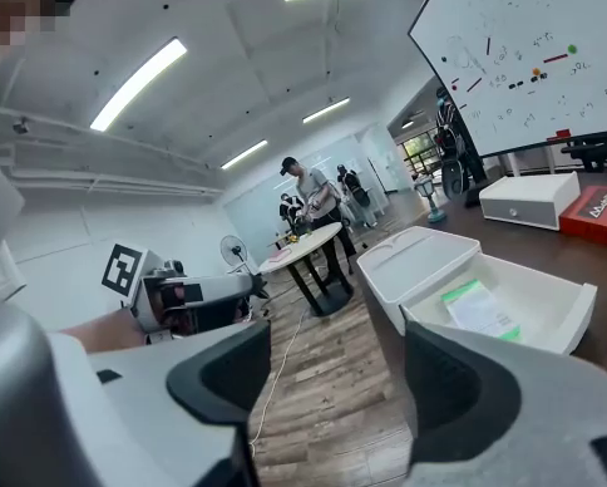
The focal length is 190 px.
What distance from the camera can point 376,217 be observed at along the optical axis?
4464mm

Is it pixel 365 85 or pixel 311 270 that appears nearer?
pixel 311 270

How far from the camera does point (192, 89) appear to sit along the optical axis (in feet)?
8.407

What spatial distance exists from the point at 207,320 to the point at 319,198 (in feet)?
7.325

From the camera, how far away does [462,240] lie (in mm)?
278

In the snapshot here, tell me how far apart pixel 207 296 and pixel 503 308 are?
366 millimetres

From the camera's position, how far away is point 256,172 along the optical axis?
5181 millimetres

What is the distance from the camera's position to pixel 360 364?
3.656 ft

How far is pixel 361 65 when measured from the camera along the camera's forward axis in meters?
3.411

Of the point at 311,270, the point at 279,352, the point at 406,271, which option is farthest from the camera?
the point at 311,270

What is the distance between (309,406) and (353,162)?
515.6 cm

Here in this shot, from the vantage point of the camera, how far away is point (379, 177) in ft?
15.940

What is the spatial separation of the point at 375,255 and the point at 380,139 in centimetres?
557.6

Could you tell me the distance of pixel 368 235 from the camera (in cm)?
363.2

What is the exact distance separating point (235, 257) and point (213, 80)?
12.538 feet

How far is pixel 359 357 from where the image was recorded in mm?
1177

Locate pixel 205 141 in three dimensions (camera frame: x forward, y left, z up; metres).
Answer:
(4.132, 2.507, 2.458)

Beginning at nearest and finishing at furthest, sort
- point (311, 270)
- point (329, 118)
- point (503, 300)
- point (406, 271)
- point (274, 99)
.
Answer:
point (503, 300) → point (406, 271) → point (311, 270) → point (274, 99) → point (329, 118)

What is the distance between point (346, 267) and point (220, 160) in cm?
476.9

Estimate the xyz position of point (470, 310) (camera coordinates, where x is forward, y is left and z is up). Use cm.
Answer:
(19.7, -23.2, -10.1)

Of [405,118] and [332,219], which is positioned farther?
[405,118]

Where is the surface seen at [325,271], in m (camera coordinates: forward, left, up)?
(2.857, -0.330, -0.435)

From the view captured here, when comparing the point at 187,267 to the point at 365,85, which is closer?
the point at 187,267
